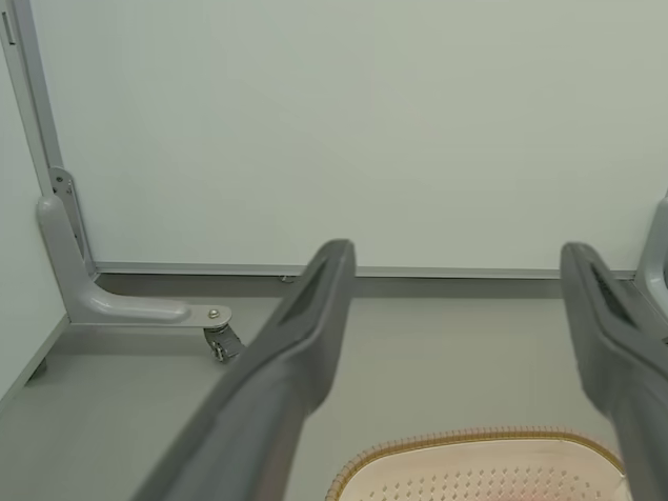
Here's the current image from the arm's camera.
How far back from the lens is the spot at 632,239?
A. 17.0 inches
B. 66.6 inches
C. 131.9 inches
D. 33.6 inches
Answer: D
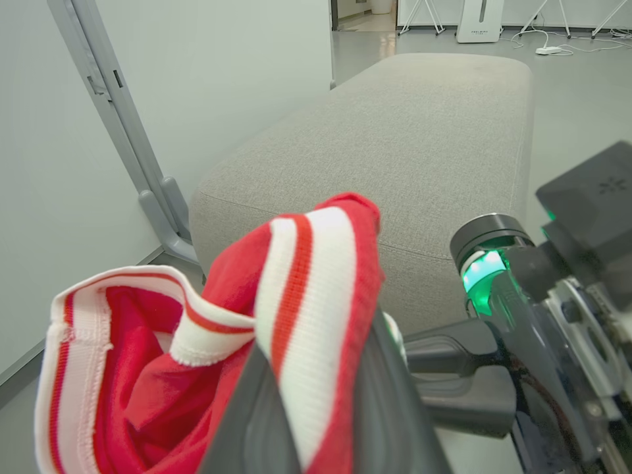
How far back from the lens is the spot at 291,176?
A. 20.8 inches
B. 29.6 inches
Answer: A
